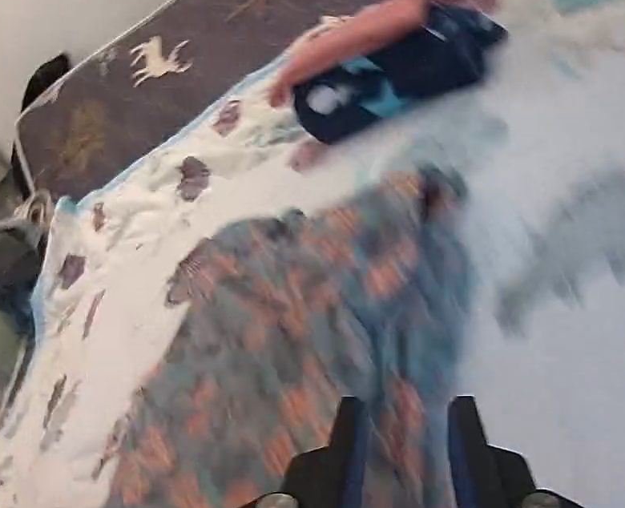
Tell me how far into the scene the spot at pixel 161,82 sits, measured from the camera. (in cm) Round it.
133cm.
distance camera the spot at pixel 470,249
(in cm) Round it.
Close to 27cm.
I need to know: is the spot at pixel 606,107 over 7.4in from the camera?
yep
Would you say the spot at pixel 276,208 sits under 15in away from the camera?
nope
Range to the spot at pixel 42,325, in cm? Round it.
127cm.
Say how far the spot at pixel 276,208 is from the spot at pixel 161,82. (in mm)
Around 1025mm, point to point.
